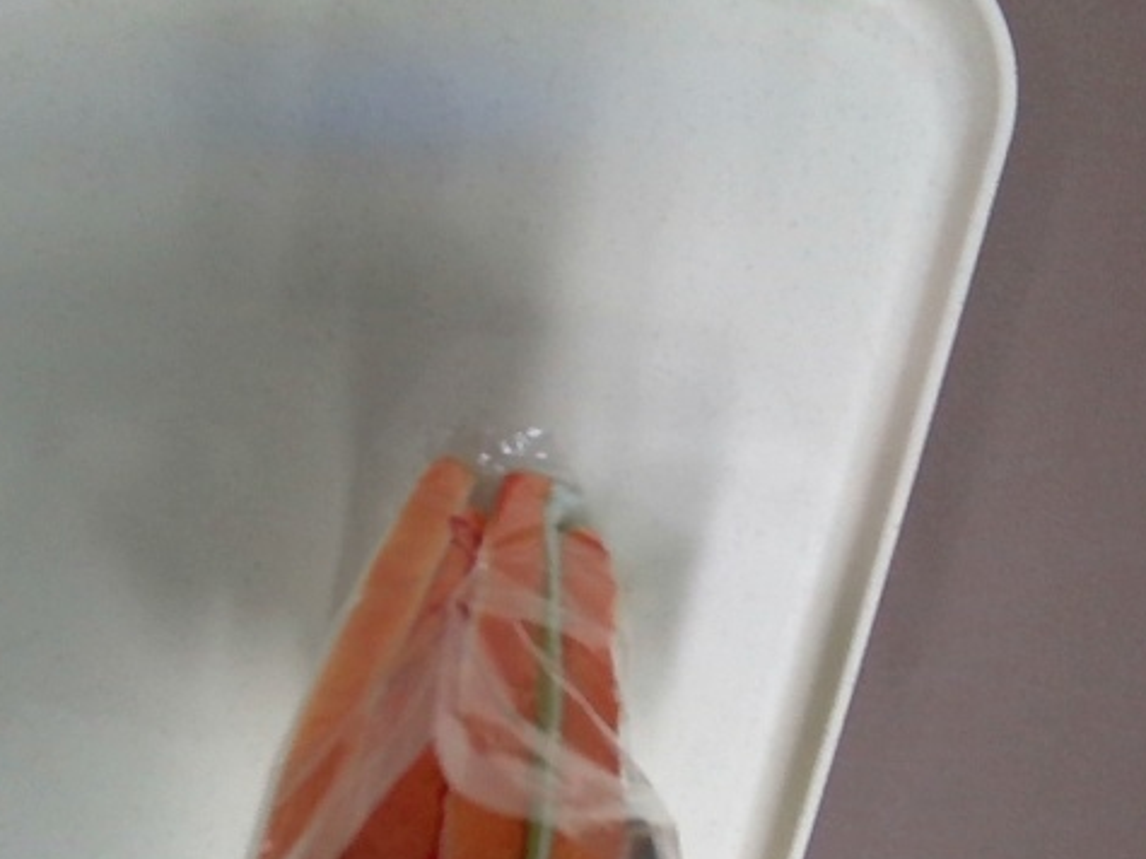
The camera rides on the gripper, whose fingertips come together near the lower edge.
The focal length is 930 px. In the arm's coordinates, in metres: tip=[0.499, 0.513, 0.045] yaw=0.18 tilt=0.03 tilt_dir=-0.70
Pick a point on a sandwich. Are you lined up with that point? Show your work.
Sandwich: pixel (478, 766)
Going straight down, the gripper lands at: (486, 728)
Offset right in the image ≈ 0.003 m
Offset up in the image ≈ 0.028 m (measured in the arm's xy plane; from this camera angle, the point appears below the landing spot)
Image right, in the arm's axes = (cos(yaw), sin(yaw)) = (cos(0.18), sin(0.18)) = (0.984, 0.179)
Image up, in the arm's axes = (-sin(yaw), cos(yaw)) = (-0.179, 0.984)
Move = offset right × image right + offset up × image up = 0.003 × (0.984, 0.179) + 0.028 × (-0.179, 0.984) = (-0.002, 0.028) m
New position = tip + move = (0.499, 0.513) + (-0.002, 0.028) = (0.497, 0.541) m
Distance to move = √((-0.002)² + 0.028²) = 0.028 m
Lined up (within 0.02 m)? 0.028 ≥ 0.02, so no
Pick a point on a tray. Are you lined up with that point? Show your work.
Tray: pixel (117, 305)
Going straight down, the gripper lands at: (486, 728)
Offset right in the image ≈ -0.072 m
Offset up in the image ≈ 0.093 m
Image right, in the arm's axes = (cos(yaw), sin(yaw)) = (cos(0.18), sin(0.18)) = (0.984, 0.179)
Image up, in the arm's axes = (-sin(yaw), cos(yaw)) = (-0.179, 0.984)
Move = offset right × image right + offset up × image up = -0.072 × (0.984, 0.179) + 0.093 × (-0.179, 0.984) = (-0.087, 0.079) m
New position = tip + move = (0.499, 0.513) + (-0.087, 0.079) = (0.412, 0.592) m
Distance to move = √((-0.087)² + 0.079²) = 0.118 m
Lined up (within 0.02 m)? 0.118 ≥ 0.02, so no
